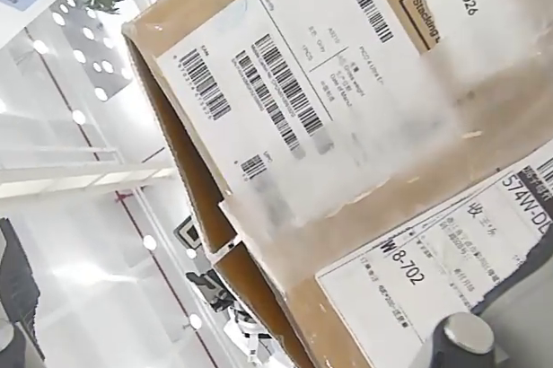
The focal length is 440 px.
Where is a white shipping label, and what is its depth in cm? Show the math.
Location: (312, 56)
Edge pixels: (204, 142), (399, 23)
Size in pixels = √((399 - 204)² + (142 - 23)²) = 228 px
True size ≈ 9.8 cm
Depth = focal length · true size / size in pixels = 440 · 9.8 / 228 = 18.9 cm
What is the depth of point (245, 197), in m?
0.202
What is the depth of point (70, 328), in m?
4.225
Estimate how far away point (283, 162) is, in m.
0.197
